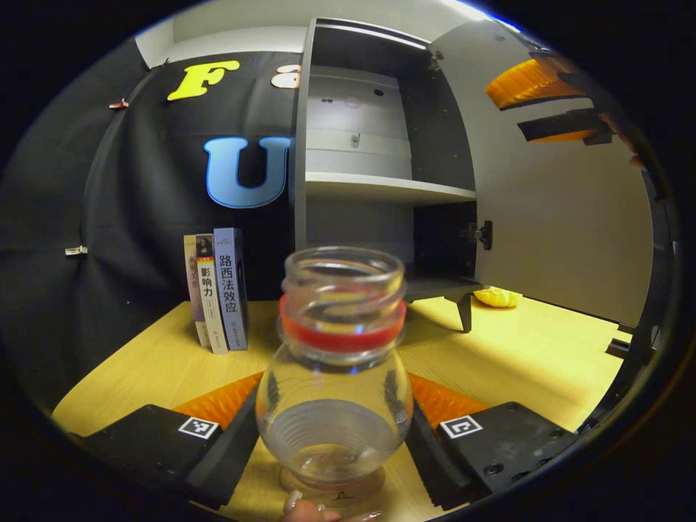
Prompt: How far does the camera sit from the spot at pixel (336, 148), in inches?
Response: The spot at pixel (336, 148) sits about 23.1 inches away.

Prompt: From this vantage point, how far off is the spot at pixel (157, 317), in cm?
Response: 62.4 centimetres from the camera.

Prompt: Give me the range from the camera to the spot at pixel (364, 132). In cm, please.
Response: Looks like 60.4 centimetres.

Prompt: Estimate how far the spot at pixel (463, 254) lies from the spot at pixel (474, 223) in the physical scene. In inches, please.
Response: I'd say 3.2 inches.

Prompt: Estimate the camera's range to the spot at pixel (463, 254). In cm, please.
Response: Somewhere near 46.8 centimetres.

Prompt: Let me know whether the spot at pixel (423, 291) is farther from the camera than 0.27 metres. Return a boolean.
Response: true

